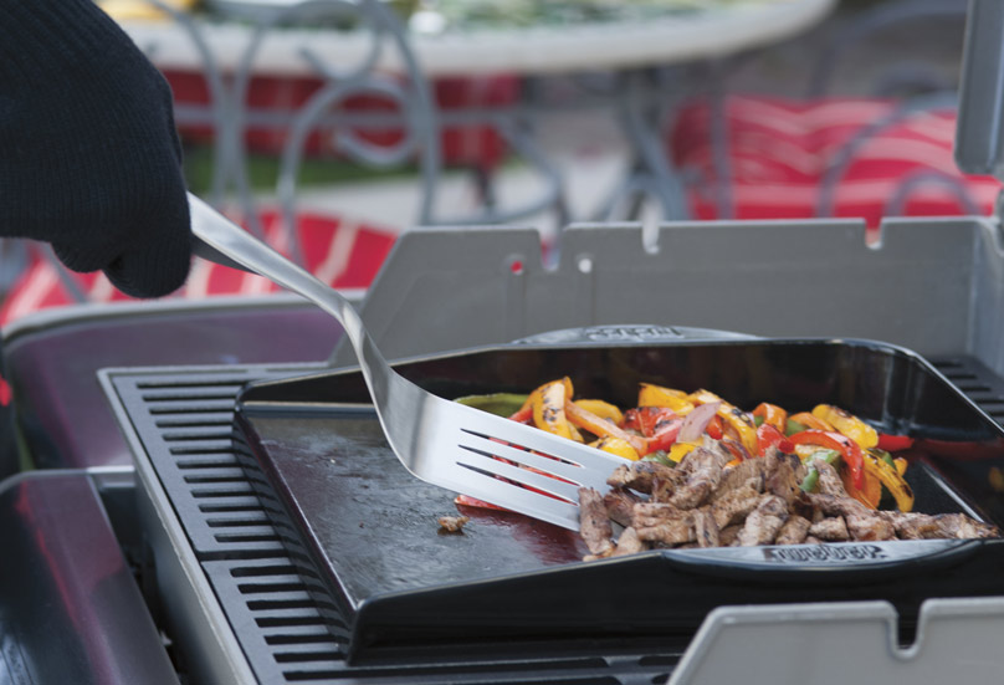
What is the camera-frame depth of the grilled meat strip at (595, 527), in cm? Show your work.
Edge pixels: (589, 488), (599, 557)
Real span parallel to the image plane ≈ 3.4 cm
Span in the image = sqrt((599 - 589)^2 + (557 - 488)^2) = 70 px
Focal length ≈ 4030 px
Distance = focal length * real span / span in the image = 4030 * 3.4 / 70 = 195.7 cm
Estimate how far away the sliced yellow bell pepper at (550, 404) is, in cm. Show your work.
Edge pixels: (566, 377), (566, 438)
Real span parallel to the image plane ≈ 3.1 cm
Span in the image = 438 - 377 = 61 px
Distance = focal length * real span / span in the image = 4030 * 3.1 / 61 = 204.8 cm
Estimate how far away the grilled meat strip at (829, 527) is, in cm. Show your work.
Edge pixels: (808, 532), (847, 528)
Real span parallel to the image plane ≈ 1.9 cm
Span in the image = sqrt((847 - 808)^2 + (532 - 528)^2) = 39 px
Distance = focal length * real span / span in the image = 4030 * 1.9 / 39 = 196.3 cm
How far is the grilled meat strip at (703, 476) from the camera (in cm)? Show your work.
Edge pixels: (721, 447), (674, 505)
Real span parallel to the image plane ≈ 3.6 cm
Span in the image = sqrt((721 - 674)^2 + (505 - 447)^2) = 75 px
Distance = focal length * real span / span in the image = 4030 * 3.6 / 75 = 193.4 cm
